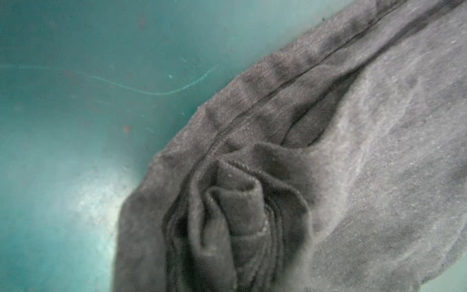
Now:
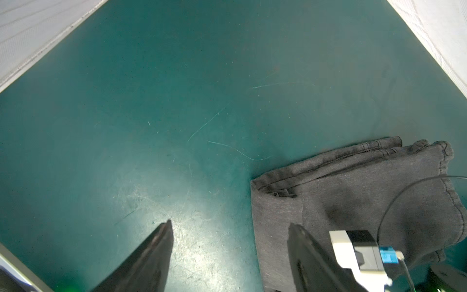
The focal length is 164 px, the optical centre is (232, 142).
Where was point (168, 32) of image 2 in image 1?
out of view
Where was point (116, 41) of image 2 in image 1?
out of view
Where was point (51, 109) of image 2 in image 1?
out of view
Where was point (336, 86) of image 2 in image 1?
out of view
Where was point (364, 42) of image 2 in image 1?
out of view
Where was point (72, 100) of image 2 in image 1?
out of view
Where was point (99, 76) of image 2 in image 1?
out of view
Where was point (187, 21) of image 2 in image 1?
out of view
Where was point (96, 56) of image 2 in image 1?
out of view
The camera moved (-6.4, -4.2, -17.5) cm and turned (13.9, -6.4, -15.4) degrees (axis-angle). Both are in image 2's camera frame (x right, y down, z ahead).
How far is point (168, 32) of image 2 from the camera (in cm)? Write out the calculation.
Match in image 1: out of view, so can't triangulate
Depth ≈ 26.4 cm
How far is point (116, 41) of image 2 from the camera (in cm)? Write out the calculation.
Match in image 1: out of view, so can't triangulate
Depth ≈ 25.4 cm
